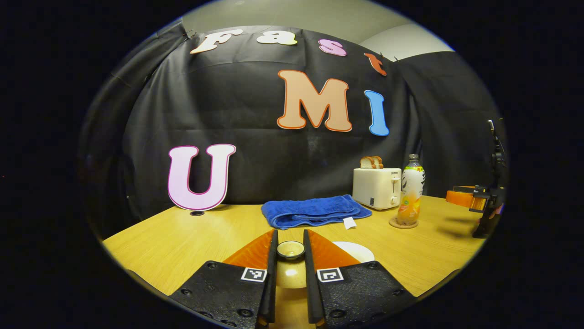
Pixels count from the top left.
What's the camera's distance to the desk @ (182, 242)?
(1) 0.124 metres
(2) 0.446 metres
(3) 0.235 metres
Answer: 3
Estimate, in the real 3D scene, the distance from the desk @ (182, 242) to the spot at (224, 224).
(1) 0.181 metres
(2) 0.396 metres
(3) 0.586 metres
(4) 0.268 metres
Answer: 1
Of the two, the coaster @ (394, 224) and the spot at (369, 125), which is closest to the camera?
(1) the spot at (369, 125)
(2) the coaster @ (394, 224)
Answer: 2
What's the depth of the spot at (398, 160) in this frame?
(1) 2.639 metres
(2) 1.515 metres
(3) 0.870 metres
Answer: 3
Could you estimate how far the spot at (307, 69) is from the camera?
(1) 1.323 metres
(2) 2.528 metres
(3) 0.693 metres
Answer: 3
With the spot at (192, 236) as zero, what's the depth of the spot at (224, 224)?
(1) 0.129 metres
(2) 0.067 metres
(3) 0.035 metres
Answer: 1
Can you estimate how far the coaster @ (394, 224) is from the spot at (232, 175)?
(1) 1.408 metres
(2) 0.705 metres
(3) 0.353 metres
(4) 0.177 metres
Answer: 2
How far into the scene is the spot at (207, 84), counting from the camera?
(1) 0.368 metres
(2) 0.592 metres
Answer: 2
